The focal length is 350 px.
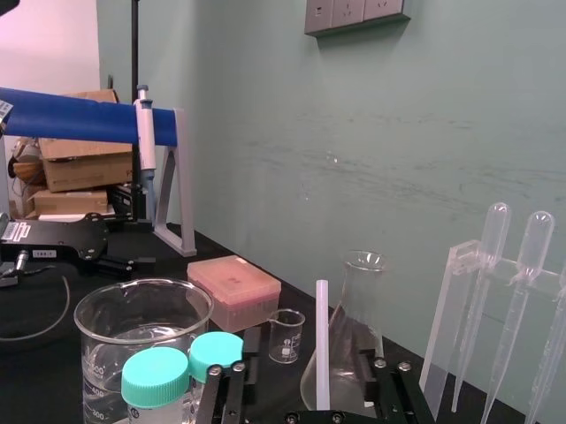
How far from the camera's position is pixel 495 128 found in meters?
0.578

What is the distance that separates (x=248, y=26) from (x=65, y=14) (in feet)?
6.156

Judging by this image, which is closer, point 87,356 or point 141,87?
point 87,356

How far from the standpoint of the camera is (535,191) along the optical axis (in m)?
0.543

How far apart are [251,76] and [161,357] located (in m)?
1.029

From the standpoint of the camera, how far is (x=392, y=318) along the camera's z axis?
30.07 inches

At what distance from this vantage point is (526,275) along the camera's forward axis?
0.701ft

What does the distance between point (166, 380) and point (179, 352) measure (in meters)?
0.023

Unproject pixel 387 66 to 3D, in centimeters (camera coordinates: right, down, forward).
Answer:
(21.1, -31.5, 72.2)

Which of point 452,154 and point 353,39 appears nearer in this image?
point 452,154

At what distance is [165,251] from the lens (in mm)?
694

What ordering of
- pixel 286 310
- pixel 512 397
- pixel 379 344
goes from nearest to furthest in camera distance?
pixel 379 344, pixel 286 310, pixel 512 397

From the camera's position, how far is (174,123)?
659mm

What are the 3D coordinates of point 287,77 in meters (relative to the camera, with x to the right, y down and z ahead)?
(0.004, -0.387, 0.956)

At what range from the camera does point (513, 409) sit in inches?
14.04

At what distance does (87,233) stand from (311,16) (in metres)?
0.721

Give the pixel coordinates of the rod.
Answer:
(322, 345)

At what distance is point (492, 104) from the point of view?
579mm
